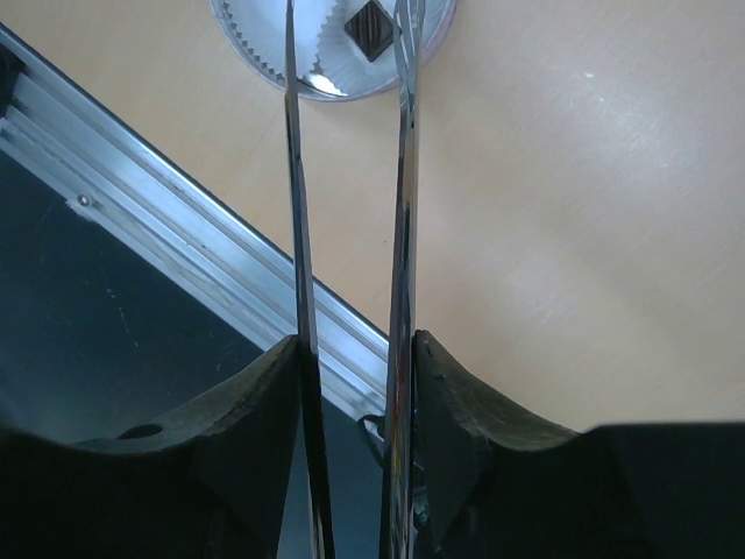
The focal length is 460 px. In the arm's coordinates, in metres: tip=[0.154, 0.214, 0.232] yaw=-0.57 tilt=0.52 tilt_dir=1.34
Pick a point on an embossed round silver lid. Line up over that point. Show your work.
Embossed round silver lid: pixel (342, 35)
Spot straight below the gripper: (421, 204)
Error right in the picture: about -0.048 m
Error up in the picture: about 0.110 m
Picture right, in the arm's axes = (cos(yaw), sin(yaw)) = (cos(-0.57), sin(-0.57)) = (0.842, -0.540)
Picture up, in the arm's axes = (-sin(yaw), cos(yaw)) = (0.540, 0.842)
Move = error right * picture right + error up * picture up = -0.048 * (0.842, -0.540) + 0.110 * (0.540, 0.842) = (0.019, 0.119) m
Goal = tip + move = (0.154, 0.214) + (0.019, 0.119) = (0.173, 0.333) m
Distance to move = sqrt(0.019^2 + 0.119^2) = 0.121 m
Lined up already (within 0.02 m)? 0.121 >= 0.02, so no
